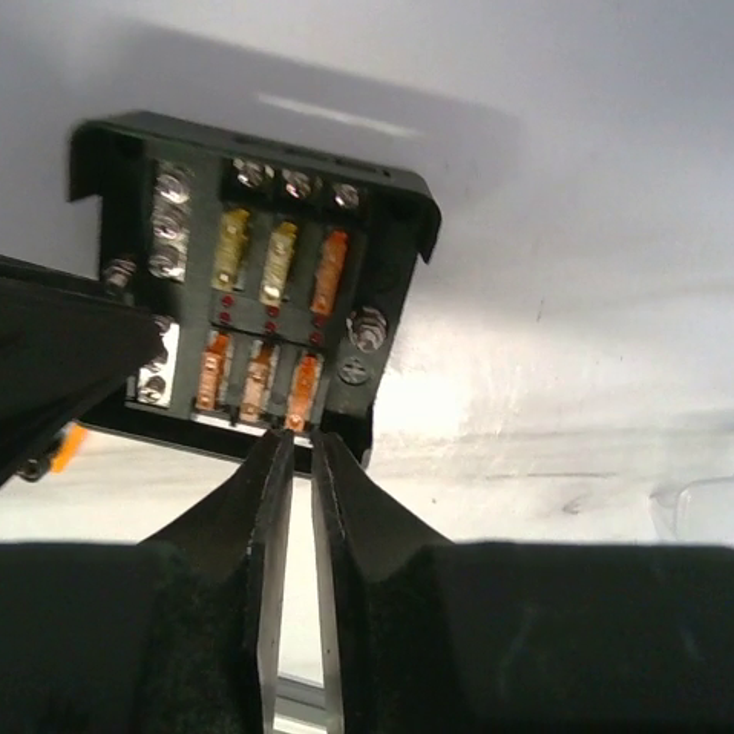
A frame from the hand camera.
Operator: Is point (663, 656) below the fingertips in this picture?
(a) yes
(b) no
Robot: a
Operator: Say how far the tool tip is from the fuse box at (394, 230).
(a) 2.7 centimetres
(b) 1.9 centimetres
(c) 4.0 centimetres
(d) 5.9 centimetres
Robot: d
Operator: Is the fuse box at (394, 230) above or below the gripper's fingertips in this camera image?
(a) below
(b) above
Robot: b
